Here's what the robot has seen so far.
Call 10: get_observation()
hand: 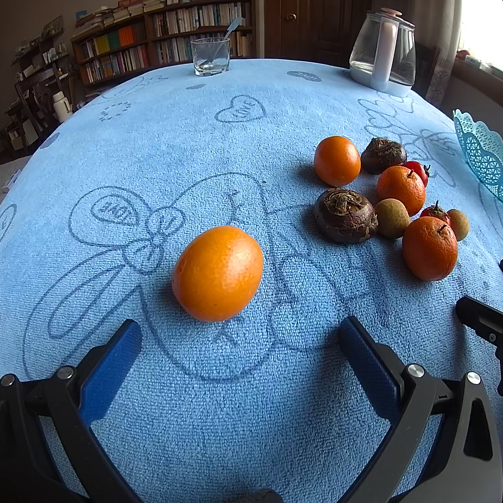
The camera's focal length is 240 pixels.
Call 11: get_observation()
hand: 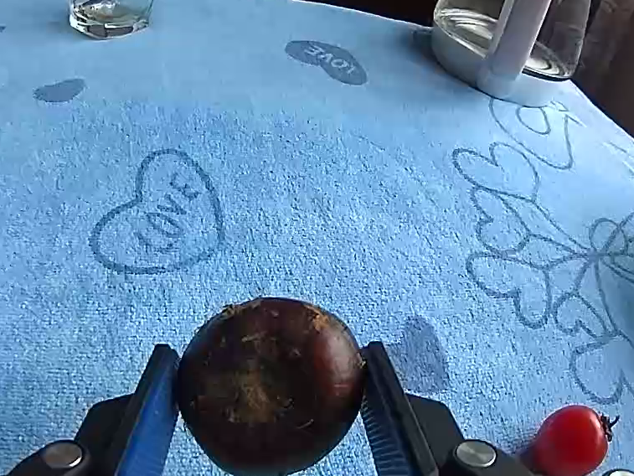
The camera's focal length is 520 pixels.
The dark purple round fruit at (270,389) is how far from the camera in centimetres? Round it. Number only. 10
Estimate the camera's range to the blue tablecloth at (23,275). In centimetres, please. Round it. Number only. 19
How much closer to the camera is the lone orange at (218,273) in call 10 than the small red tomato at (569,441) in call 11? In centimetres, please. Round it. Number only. 6
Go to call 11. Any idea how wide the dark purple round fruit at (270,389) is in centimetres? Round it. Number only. 4
